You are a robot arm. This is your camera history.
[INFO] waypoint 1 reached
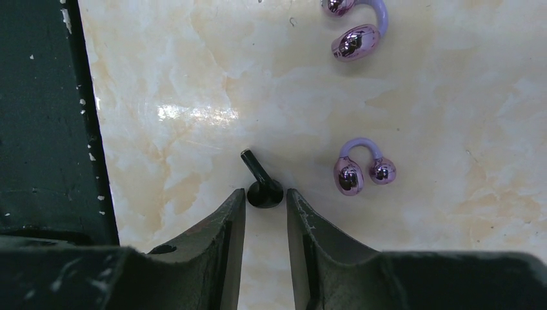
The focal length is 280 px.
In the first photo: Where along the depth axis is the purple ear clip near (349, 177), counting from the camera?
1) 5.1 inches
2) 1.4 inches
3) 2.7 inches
1
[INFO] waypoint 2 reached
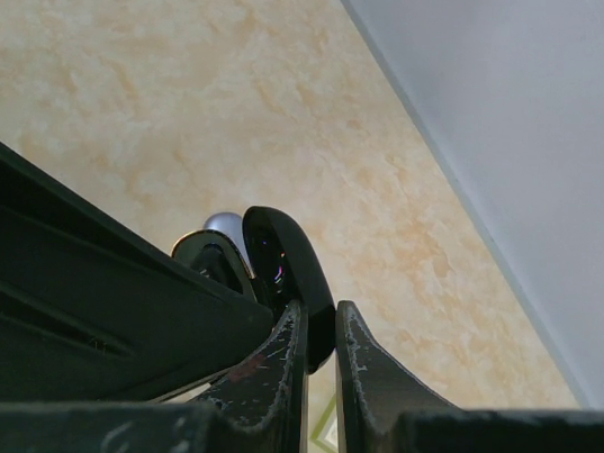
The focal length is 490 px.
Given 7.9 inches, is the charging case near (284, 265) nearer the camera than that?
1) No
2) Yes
2
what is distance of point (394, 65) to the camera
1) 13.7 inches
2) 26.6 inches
2
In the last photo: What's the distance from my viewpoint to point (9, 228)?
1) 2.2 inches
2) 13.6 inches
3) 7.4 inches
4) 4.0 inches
4
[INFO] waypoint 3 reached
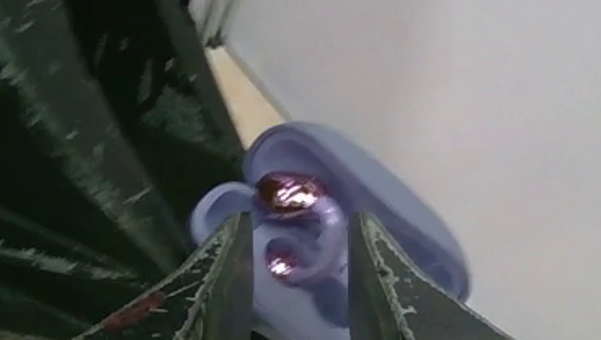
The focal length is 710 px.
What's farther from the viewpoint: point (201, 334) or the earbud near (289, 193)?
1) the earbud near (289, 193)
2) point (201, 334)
1
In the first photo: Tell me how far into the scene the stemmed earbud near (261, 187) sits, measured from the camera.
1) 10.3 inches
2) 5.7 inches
2
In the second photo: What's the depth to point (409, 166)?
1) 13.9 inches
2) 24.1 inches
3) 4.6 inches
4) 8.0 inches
2
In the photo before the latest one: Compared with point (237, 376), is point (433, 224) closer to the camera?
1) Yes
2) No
2
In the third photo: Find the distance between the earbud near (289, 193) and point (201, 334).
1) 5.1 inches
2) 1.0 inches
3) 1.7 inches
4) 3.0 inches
4
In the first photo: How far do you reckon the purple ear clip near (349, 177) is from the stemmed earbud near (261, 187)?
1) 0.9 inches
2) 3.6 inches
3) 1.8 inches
3
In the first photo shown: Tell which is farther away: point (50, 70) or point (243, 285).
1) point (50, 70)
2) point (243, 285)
2
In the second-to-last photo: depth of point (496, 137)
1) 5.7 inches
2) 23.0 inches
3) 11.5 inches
2
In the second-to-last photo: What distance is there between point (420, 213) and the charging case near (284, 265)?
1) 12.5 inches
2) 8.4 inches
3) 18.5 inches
3
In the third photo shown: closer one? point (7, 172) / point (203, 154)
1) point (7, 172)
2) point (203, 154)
1
